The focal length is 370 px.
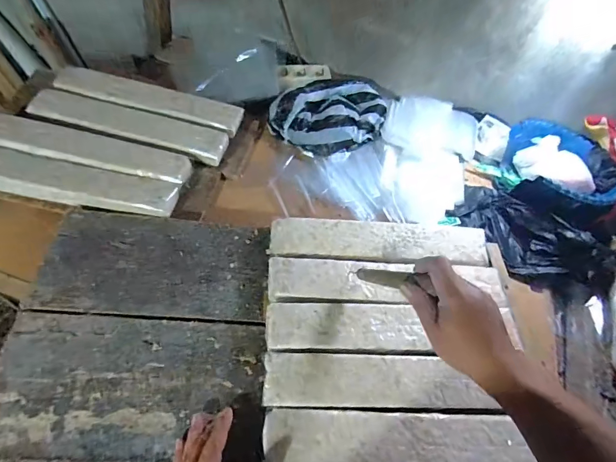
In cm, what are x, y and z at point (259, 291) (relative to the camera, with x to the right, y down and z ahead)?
(-7.5, 9.3, 57.2)

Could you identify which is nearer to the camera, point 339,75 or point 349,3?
point 349,3

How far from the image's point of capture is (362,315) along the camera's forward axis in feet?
1.750

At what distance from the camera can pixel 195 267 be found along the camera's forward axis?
58.3 centimetres

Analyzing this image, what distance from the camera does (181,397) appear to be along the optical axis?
47.6 cm

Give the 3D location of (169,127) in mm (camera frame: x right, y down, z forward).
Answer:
(-268, -200, 717)

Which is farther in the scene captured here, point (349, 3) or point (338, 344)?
point (349, 3)

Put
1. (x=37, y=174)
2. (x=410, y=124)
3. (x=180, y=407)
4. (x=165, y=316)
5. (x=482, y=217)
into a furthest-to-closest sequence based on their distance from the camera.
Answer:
(x=410, y=124)
(x=482, y=217)
(x=37, y=174)
(x=165, y=316)
(x=180, y=407)

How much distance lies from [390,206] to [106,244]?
0.501 metres

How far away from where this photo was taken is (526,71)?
75.4 cm

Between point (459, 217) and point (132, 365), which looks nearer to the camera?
point (132, 365)

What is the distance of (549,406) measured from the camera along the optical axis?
336 millimetres

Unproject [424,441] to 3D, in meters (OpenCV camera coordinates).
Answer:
(0.143, 0.258, 0.455)

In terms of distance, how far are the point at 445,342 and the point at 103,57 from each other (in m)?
1.244

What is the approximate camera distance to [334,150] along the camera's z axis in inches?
30.38

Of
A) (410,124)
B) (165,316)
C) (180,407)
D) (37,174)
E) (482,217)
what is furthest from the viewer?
(410,124)

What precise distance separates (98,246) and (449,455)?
0.566 metres

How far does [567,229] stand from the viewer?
2.175 feet

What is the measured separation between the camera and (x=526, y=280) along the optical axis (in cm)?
67.2

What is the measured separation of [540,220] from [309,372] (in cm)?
51.7

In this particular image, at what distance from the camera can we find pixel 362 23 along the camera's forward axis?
0.802m

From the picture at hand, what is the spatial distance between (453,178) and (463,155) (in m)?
0.073

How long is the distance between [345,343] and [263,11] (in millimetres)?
751
